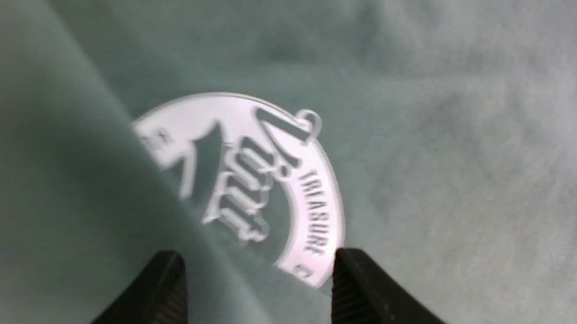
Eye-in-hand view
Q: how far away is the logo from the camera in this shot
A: around 17.5 cm
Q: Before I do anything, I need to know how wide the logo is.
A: around 4.4 cm
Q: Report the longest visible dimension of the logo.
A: around 7.3 cm
